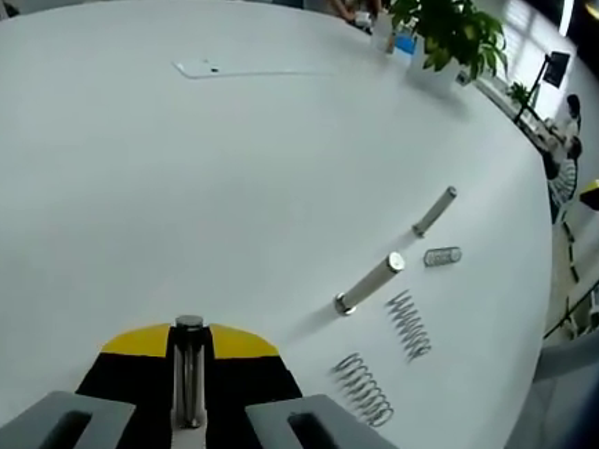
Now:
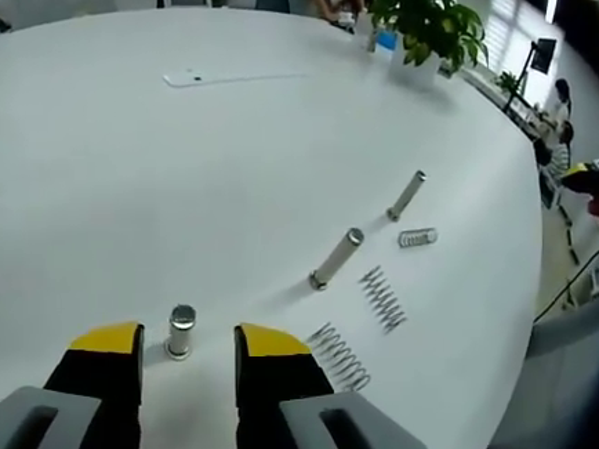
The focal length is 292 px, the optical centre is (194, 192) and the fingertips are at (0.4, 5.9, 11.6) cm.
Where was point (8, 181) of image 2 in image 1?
[5, 176]
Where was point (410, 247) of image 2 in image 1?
[435, 267]
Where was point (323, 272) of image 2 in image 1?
[351, 297]
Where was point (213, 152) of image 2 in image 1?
[231, 153]
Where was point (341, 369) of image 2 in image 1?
[364, 402]
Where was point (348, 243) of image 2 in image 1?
[385, 269]
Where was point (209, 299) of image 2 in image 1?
[219, 309]
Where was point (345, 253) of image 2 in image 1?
[381, 279]
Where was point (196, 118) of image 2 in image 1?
[212, 113]
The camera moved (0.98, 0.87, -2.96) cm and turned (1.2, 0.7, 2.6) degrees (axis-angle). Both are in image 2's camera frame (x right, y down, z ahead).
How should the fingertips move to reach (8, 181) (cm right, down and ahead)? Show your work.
In image 1: (5, 176)
Lens distortion: too large to triangulate
Depth ≈ 24.4 cm
Right of the camera ≈ -18.1 cm
Down from the camera ≈ -1.1 cm
Offset = (right, down, depth) − fingertips = (-18.1, -1.1, 24.4) − (0.4, 5.9, 11.6) = (-18.5, -7.0, 12.8) cm
Would the fingertips close on that exact spot? no
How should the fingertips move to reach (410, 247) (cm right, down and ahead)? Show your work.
In image 1: (435, 267)
Lens distortion: too large to triangulate
Depth ≈ 22.3 cm
Right of the camera ≈ 21.0 cm
Down from the camera ≈ 5.4 cm
Offset = (right, down, depth) − fingertips = (21.0, 5.4, 22.3) − (0.4, 5.9, 11.6) = (20.6, -0.5, 10.7) cm
Would the fingertips close on that exact spot? no
